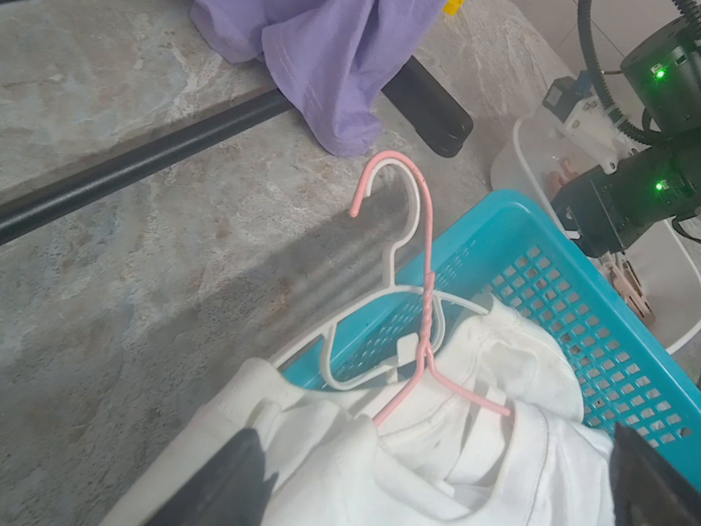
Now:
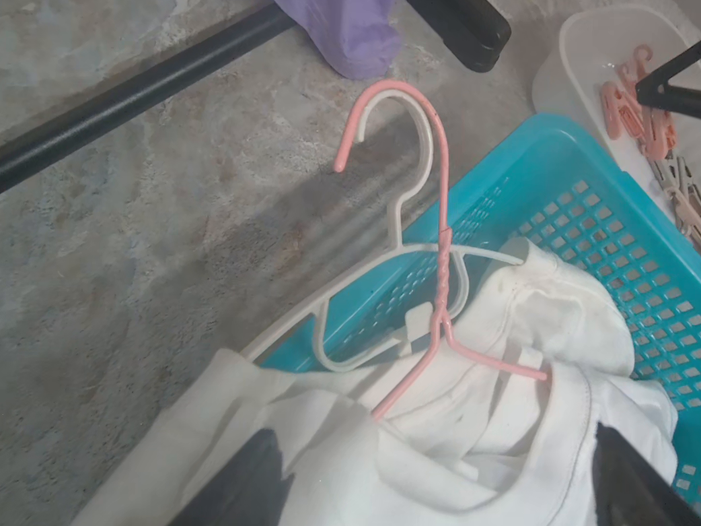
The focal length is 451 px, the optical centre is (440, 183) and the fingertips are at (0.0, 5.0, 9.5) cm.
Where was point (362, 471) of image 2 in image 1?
[363, 471]
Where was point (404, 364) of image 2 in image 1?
[392, 389]
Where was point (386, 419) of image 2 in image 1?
[378, 434]
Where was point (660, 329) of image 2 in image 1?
[604, 379]
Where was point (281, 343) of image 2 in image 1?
[296, 358]
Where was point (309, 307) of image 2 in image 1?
[320, 329]
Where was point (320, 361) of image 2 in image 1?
[326, 379]
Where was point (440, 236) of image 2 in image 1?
[425, 279]
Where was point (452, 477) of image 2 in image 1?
[434, 491]
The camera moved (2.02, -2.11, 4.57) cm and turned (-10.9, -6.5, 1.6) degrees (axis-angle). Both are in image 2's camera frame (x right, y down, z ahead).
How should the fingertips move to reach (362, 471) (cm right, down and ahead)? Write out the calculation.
In image 1: (363, 471)
Lens distortion: small
With the camera's turn undone = (363, 471) rotated by (10.9, 6.5, -1.6) degrees = (426, 361)
Shift in y = 361 − 471 = -110 px
Pixels from centre = 361 − 183 = 178 px
Depth = (focal length × move down − pixels from centre × move ahead) ÷ shift = (451 × (-2.11) − 178 × 4.57) ÷ (-110) = (-951.61 − 813.46) ÷ (-110) = -1765.07 ÷ (-110) = 16.0 cm
Right of the camera ≈ -2.7 cm
Down from the camera ≈ 9.5 cm
Offset = (right, down, depth) − fingertips = (-2.7, 9.5, 16.0) − (0.0, 5.0, 9.5) = (-2.7, 4.5, 6.5) cm
Between the fingers? no
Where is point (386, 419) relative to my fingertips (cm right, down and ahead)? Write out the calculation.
In image 1: (378, 434)
Lens distortion: small
With the camera's turn undone = (378, 434) rotated by (10.9, 6.5, -1.6) degrees = (438, 331)
Shift in y = 331 − 419 = -88 px
Pixels from centre = 331 − 183 = 148 px
Depth = (focal length × move down − pixels from centre × move ahead) ÷ shift = (451 × (-2.11) − 148 × 4.57) ÷ (-88) = (-951.61 − 676.36) ÷ (-88) = -1627.97 ÷ (-88) = 18.5 cm
Right of the camera ≈ -2.2 cm
Down from the camera ≈ 9.0 cm
Offset = (right, down, depth) − fingertips = (-2.2, 9.0, 18.5) − (0.0, 5.0, 9.5) = (-2.2, 4.0, 9.0) cm
Between the fingers? no
